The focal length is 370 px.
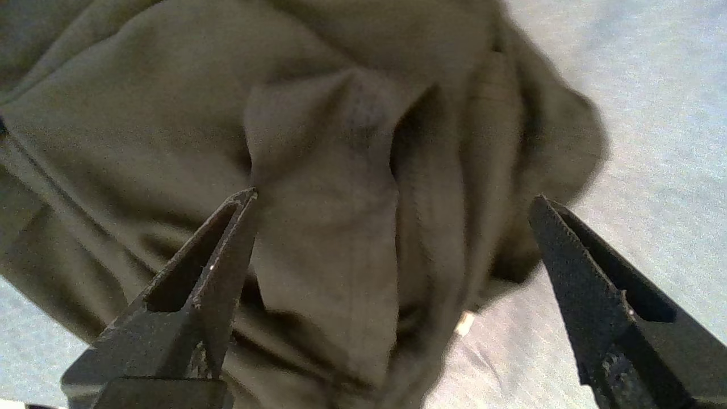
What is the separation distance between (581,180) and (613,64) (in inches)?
2.43

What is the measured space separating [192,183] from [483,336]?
162mm

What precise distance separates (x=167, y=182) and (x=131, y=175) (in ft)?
0.048

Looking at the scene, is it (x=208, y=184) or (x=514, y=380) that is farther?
(x=514, y=380)

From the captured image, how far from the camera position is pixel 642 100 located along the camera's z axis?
175 millimetres

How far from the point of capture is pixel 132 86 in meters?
0.137

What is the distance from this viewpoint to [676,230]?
0.184 metres

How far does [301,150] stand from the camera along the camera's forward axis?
0.139m

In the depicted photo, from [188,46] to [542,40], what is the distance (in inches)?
5.92

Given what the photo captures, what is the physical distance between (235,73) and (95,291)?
119 mm

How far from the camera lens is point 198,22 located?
5.36 inches

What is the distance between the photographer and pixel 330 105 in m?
0.137

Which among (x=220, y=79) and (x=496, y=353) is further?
(x=496, y=353)

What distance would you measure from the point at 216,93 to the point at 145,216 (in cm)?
6.0

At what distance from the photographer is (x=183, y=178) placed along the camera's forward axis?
0.472 ft

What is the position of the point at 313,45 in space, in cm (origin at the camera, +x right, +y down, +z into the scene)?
(-2.0, -6.1, 14.0)

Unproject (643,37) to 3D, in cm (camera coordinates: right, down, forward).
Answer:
(13.3, -8.0, 17.2)

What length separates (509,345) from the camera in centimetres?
19.7

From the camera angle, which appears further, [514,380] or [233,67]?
[514,380]

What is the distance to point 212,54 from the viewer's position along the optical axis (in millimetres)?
138

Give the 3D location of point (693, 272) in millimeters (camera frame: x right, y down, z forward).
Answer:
(171, 35, 187)
